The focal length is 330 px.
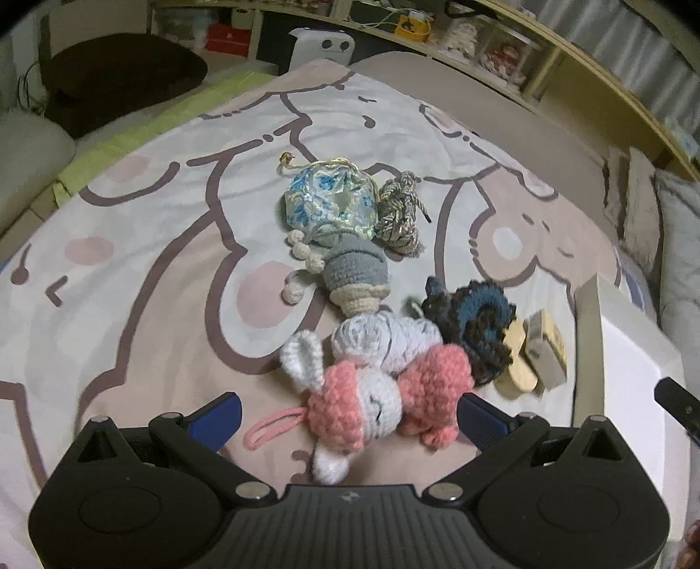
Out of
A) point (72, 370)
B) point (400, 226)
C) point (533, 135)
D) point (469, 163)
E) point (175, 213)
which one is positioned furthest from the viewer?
point (533, 135)

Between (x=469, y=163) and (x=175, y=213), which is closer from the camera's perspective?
(x=175, y=213)

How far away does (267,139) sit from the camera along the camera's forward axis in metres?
0.317

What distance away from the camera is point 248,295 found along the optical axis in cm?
22.5

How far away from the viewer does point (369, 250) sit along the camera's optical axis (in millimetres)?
225

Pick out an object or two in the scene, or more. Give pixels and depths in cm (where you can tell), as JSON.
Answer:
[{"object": "dark cushion", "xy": [123, 75]}, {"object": "white appliance", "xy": [322, 48], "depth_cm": 73.5}, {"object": "braided cord knot", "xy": [403, 215]}, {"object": "grey crochet bulb", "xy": [355, 272], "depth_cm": 22.1}, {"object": "blue brocade pouch", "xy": [328, 201], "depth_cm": 27.0}, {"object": "dark blue crochet flower", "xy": [477, 324], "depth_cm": 22.2}]

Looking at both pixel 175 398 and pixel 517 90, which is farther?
pixel 517 90

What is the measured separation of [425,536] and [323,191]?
0.282 metres

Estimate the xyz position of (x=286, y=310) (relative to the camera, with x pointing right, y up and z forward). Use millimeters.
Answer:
(-44, 6, 230)

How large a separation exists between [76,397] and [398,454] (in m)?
0.218

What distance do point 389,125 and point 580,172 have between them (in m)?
0.624

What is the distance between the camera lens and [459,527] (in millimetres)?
48

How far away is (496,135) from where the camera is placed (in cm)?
55.3

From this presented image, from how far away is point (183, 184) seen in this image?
24.8cm

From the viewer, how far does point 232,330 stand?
0.209m

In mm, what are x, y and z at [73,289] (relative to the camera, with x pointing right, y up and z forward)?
(-200, 21, 173)

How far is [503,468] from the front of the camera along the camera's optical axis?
6.6 centimetres

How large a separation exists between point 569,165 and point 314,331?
847 millimetres
